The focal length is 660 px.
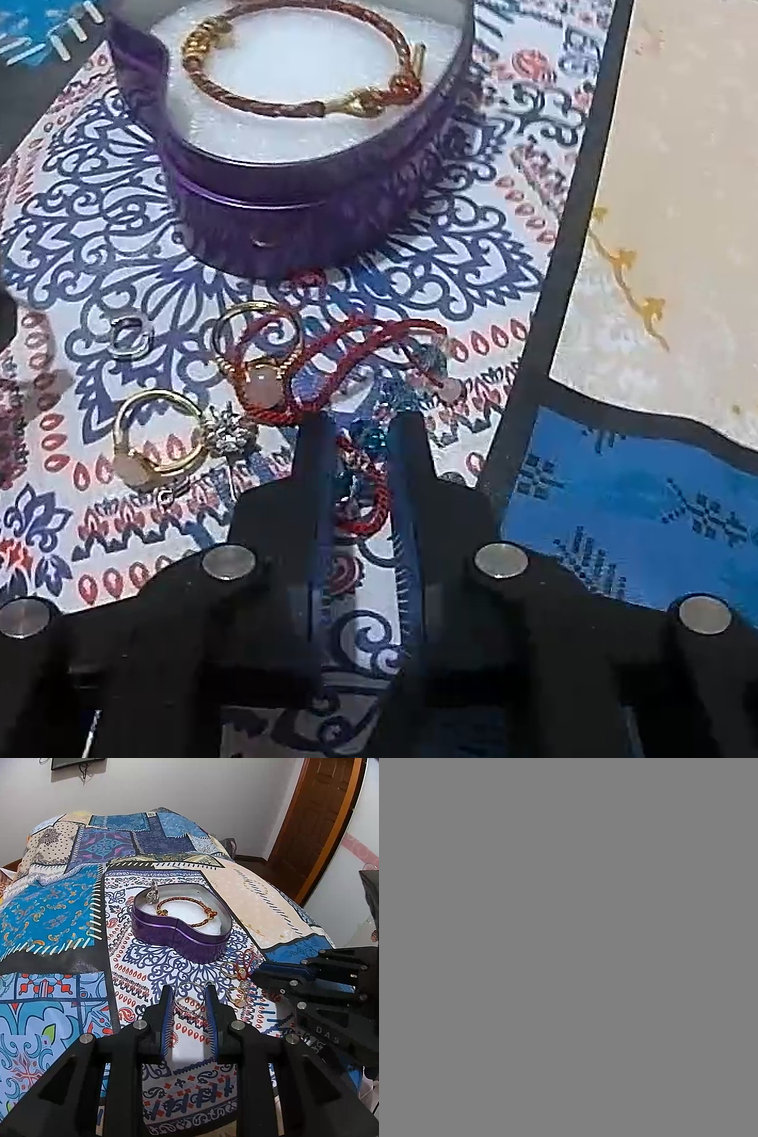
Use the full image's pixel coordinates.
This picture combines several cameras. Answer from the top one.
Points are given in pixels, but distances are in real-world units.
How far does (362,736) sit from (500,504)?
0.05 meters

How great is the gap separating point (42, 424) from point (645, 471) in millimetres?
127

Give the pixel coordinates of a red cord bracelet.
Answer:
(365, 496)

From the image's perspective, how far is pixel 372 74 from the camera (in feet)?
0.50

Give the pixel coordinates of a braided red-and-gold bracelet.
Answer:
(307,59)

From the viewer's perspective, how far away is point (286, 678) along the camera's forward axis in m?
0.07

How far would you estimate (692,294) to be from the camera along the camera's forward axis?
156 mm

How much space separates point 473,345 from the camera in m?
0.14

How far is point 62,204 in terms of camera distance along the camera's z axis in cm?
15.2

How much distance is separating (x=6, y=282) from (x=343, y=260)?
0.274 ft

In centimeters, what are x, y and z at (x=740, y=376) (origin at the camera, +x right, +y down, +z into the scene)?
(8.8, 0.2, 14.5)

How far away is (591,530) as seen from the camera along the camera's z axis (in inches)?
4.71

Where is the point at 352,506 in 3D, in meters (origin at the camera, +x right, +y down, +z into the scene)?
(-0.005, 0.024, 0.121)

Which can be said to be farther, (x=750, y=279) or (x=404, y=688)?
(x=750, y=279)

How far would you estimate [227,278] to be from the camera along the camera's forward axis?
0.15m

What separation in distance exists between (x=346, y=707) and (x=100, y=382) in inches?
3.30

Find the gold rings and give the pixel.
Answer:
(158, 437)

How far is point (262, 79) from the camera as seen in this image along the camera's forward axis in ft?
0.49

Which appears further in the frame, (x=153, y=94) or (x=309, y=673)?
(x=153, y=94)

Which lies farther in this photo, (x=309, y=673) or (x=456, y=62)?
(x=456, y=62)
